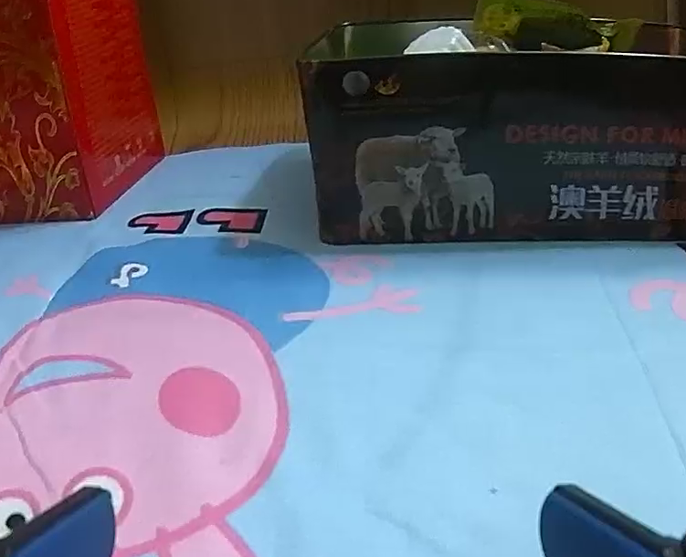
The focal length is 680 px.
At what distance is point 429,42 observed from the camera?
0.891 ft

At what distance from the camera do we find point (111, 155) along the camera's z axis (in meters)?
0.372

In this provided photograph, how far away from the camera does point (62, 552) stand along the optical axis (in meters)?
0.104

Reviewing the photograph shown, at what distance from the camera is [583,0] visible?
0.404 metres

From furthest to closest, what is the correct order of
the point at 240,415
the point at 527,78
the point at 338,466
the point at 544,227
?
the point at 544,227 → the point at 527,78 → the point at 240,415 → the point at 338,466

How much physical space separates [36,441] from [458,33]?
0.223m

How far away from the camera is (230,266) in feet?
0.944

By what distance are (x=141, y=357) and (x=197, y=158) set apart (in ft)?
0.699

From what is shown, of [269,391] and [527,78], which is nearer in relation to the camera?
[269,391]

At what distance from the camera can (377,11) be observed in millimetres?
416

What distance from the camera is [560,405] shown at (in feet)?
0.636

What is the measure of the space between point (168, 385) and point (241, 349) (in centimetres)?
2.9

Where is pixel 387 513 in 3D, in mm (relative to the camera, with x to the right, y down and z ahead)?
(12, 60, 167)

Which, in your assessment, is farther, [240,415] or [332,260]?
[332,260]

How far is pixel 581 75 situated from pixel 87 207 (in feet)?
0.856

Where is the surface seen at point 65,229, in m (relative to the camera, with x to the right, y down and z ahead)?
(-0.150, -0.028, 0.347)

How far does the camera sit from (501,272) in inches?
10.32

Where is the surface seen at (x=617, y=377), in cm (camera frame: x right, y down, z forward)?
(8.7, 3.0, 20.1)

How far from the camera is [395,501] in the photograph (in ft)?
0.560

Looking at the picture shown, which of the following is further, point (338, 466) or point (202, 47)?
point (202, 47)

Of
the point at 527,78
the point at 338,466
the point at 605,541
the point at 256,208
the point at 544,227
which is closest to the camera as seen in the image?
the point at 605,541

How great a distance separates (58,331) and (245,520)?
0.132 metres

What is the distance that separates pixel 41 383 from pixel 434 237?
0.554 ft
